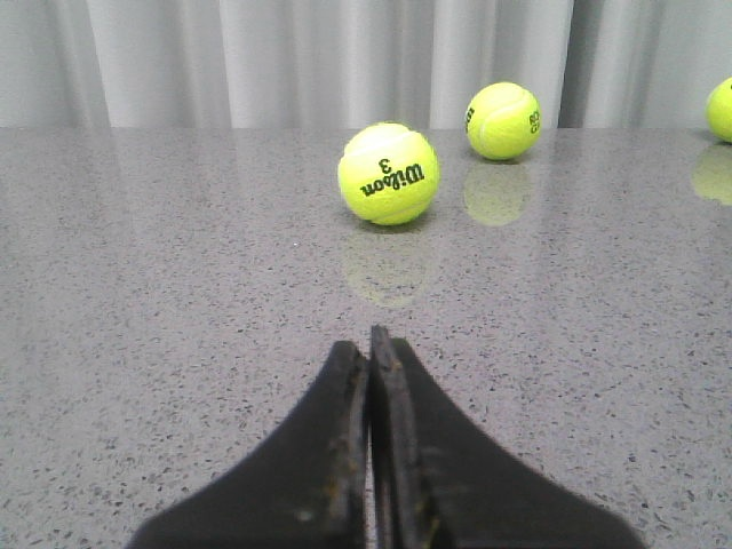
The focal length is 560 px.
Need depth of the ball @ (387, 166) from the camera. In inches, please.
I'd estimate 13.7 in.
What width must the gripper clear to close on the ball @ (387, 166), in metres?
It measures about 0.064 m.
